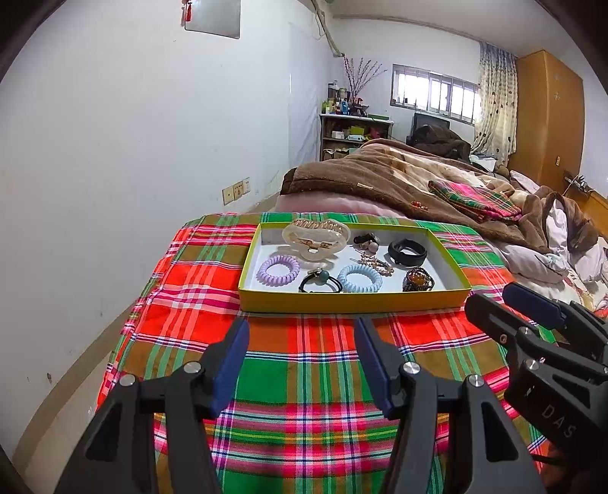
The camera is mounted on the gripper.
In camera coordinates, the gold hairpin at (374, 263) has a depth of 12 inches.
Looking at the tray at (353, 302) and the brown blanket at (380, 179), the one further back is the brown blanket.
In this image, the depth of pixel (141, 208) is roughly 29 inches.
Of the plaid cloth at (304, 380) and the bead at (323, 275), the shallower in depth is the plaid cloth.
